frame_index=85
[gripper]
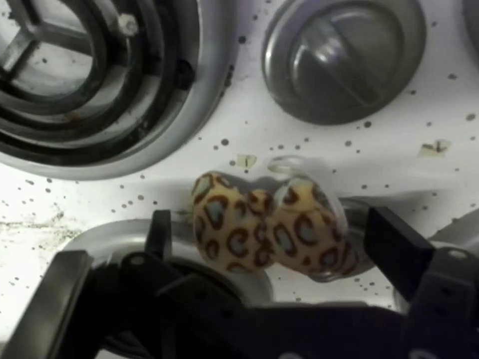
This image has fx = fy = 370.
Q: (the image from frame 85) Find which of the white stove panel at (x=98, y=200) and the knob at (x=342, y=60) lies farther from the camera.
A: the white stove panel
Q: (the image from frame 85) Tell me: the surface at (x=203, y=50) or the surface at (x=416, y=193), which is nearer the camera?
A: the surface at (x=203, y=50)
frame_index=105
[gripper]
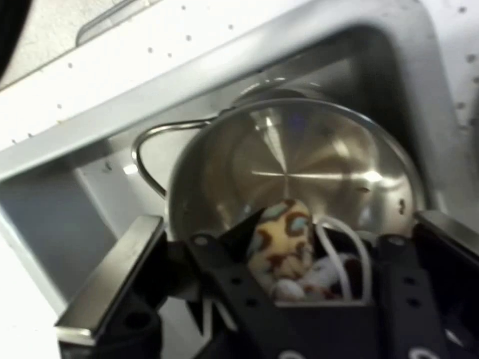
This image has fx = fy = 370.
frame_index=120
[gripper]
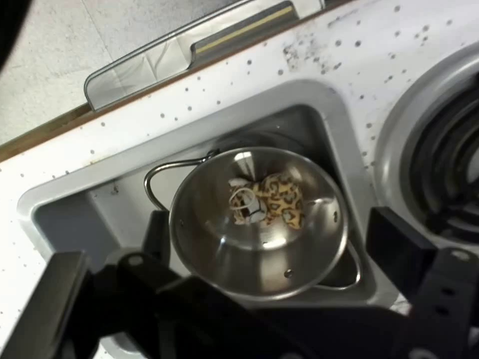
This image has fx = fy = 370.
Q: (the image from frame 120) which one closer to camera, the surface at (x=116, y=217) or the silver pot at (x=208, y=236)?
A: the silver pot at (x=208, y=236)
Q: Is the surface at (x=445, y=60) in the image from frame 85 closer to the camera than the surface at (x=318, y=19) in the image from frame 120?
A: yep
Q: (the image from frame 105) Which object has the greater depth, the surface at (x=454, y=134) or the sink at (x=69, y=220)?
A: the sink at (x=69, y=220)
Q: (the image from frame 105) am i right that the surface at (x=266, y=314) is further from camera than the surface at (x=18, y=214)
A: nope
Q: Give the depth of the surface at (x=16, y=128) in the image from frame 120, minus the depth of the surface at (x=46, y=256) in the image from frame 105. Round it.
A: 68cm
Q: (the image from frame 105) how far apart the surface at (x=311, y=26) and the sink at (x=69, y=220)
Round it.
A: 22cm
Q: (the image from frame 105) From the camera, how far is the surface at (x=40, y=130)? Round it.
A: 20cm
